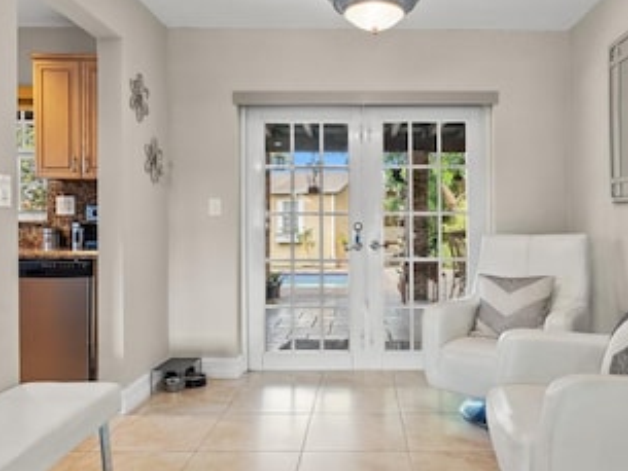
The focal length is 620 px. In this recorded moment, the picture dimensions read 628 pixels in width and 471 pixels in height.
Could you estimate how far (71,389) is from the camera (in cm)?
237

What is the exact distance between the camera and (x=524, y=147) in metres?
4.13

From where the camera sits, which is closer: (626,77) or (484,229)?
(626,77)

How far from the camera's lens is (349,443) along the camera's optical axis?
2.97 m

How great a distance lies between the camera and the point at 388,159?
170 inches

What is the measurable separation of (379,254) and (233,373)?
1296 millimetres

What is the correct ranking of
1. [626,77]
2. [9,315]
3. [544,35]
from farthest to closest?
[544,35] → [626,77] → [9,315]

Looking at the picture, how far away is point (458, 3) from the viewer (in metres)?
3.60

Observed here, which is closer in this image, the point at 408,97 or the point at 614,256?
the point at 614,256

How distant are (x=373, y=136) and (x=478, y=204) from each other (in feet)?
2.91

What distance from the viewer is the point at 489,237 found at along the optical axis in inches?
149

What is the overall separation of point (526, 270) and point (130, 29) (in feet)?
8.80

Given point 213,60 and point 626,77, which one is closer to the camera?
point 626,77

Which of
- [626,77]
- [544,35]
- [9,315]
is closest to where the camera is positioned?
[9,315]

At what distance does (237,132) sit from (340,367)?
5.92 feet

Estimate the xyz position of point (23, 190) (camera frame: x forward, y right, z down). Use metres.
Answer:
(4.47, -2.00, -0.32)

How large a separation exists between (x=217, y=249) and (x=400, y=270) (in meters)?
1.28

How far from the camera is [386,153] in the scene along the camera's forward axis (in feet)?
14.2

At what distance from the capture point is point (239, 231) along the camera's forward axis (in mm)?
4348

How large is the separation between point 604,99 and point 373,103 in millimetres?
1490

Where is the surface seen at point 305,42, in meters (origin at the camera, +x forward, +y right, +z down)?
(4.18, -0.04, -1.32)

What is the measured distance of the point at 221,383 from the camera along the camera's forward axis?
13.6ft

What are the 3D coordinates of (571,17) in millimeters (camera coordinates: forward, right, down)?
(3823, 1673, -1416)
